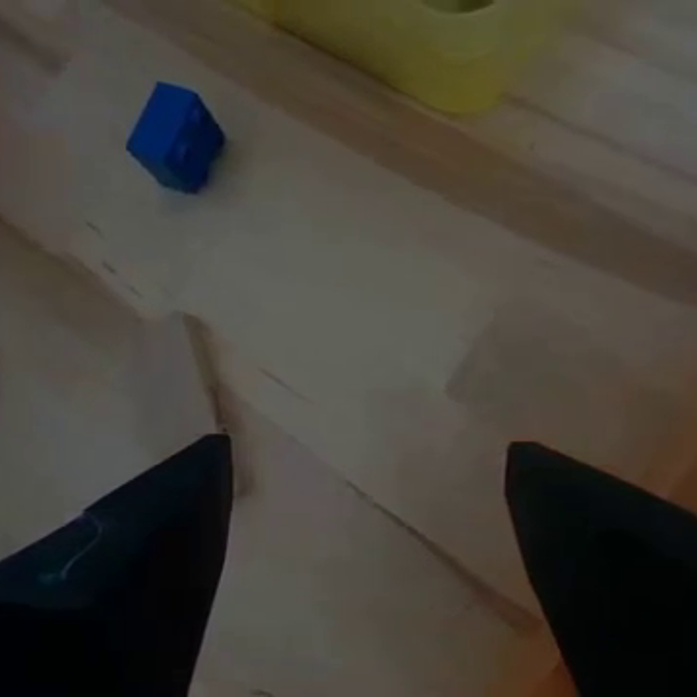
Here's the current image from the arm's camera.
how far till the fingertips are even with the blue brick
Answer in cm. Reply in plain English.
The along-axis distance from the fingertips to the blue brick works out to 16.7 centimetres.
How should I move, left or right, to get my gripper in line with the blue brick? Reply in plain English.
Compared with the jaws, the blue brick is off to the left.
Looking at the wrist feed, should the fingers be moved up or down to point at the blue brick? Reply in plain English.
In the gripper's camera frame, the direction toward the blue brick is up.
